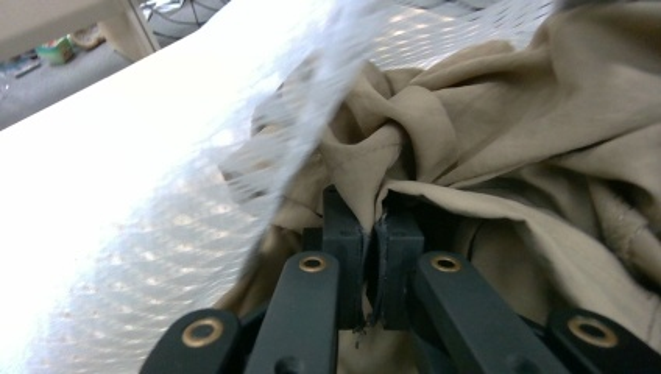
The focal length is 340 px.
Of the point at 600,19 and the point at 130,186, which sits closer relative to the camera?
the point at 600,19

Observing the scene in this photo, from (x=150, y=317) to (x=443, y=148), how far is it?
19.8 centimetres

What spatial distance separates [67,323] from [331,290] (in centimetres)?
22.0

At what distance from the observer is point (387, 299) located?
8.0cm

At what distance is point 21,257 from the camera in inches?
9.23

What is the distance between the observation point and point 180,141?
0.983ft

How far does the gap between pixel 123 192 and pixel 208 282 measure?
11.5 cm

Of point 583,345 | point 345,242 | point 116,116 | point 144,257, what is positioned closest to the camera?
point 583,345

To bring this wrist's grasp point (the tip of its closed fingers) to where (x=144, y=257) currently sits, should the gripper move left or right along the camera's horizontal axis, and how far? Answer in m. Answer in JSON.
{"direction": "left", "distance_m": 0.135}

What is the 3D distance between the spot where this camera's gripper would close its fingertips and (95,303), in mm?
194

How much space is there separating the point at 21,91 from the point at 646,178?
2.283 m

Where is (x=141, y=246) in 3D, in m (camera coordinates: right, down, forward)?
(-0.131, 0.041, 0.232)

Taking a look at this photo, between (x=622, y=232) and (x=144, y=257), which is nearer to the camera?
(x=622, y=232)

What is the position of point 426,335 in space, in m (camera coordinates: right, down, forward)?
(0.020, 0.032, 0.072)

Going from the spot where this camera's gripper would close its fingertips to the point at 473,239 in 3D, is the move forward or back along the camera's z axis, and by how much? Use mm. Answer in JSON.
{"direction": "back", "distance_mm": 23}

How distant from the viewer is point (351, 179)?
8.7cm

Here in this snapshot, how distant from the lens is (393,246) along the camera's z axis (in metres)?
0.078

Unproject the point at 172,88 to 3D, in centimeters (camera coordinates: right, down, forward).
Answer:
(-16.7, -10.5, 35.4)

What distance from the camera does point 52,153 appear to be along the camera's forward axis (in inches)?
11.84

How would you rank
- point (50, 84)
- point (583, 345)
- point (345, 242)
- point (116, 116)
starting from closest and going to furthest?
point (583, 345) < point (345, 242) < point (116, 116) < point (50, 84)

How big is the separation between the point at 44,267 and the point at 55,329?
0.167ft

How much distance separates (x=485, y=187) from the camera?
9.2 cm

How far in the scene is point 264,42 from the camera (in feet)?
1.287

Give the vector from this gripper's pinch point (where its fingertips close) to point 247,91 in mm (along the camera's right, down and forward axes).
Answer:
(-93, -104, 224)

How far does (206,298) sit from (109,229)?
0.327ft

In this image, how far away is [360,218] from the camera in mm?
85
